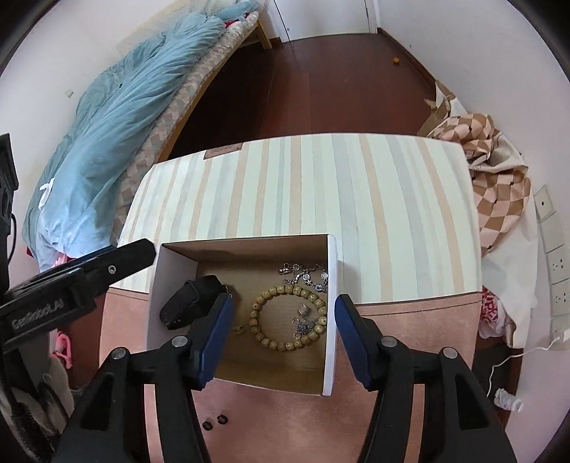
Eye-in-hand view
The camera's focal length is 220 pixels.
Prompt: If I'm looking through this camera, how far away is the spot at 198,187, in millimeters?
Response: 324

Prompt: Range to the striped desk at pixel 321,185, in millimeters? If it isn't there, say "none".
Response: 262

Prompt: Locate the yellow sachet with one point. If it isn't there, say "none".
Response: none

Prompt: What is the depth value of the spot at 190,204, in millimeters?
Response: 317

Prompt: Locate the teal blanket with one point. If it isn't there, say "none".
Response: 118,132

